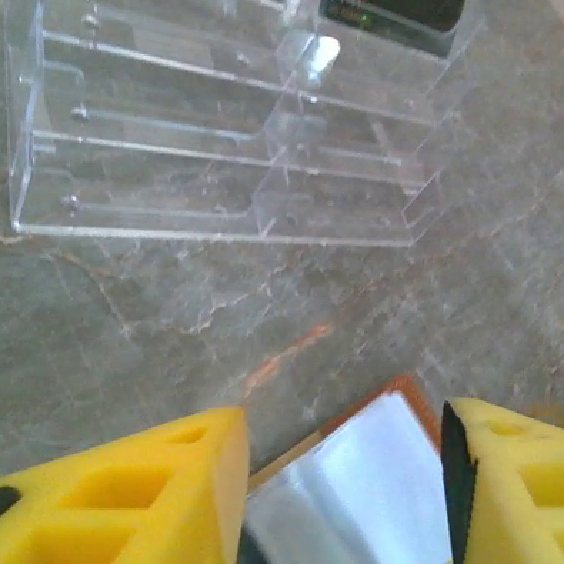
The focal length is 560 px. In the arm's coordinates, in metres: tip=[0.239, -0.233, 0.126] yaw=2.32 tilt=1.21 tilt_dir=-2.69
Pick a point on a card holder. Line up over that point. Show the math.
Card holder: pixel (182, 114)
Going straight down, the gripper lands at: (120, 527)
Error right in the picture ≈ -0.020 m, after correcting for the viewing angle (in raw pixels, the point is right of the landing spot)
Error up in the picture ≈ 0.141 m
Picture right, in the arm's axes = (cos(yaw), sin(yaw)) = (cos(2.32), sin(2.32)) = (-0.681, 0.732)
Picture up, in the arm's axes = (-sin(yaw), cos(yaw)) = (-0.732, -0.681)
Move = error right × picture right + error up × picture up = -0.020 × (-0.681, 0.732) + 0.141 × (-0.732, -0.681) = (-0.090, -0.111) m
New position = tip + move = (0.239, -0.233) + (-0.090, -0.111) = (0.149, -0.344) m
Distance to move = √((-0.090)² + (-0.111)²) = 0.143 m
Lined up to begin with (within 0.02 m)? 0.143 ≥ 0.02, so no
